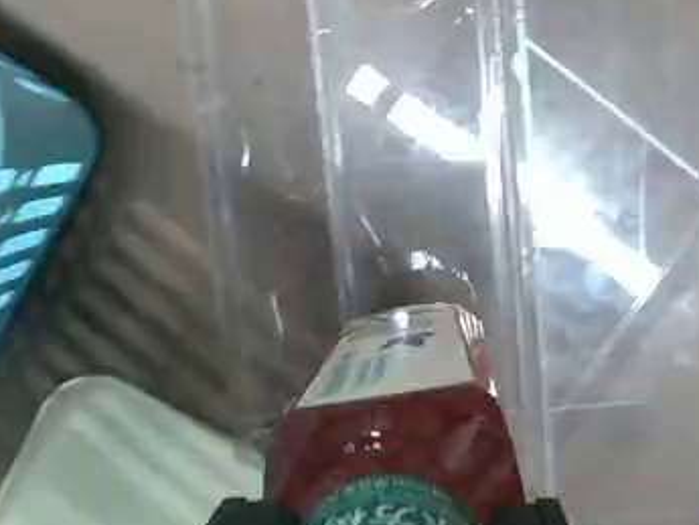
### Tell me the distance between the camera and the spot at pixel x=217, y=163. Use metres.
0.43 m

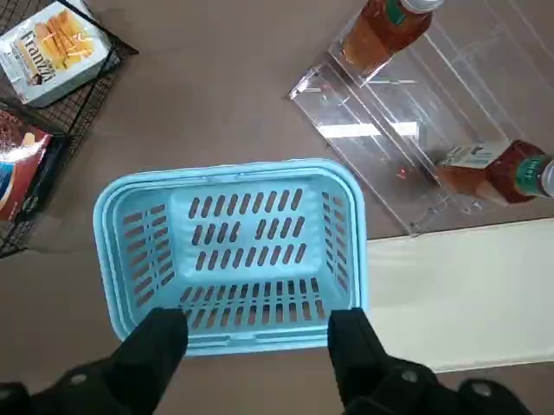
### Tell me the distance between the camera and the spot at pixel x=446, y=116. Use metres.
0.54 m

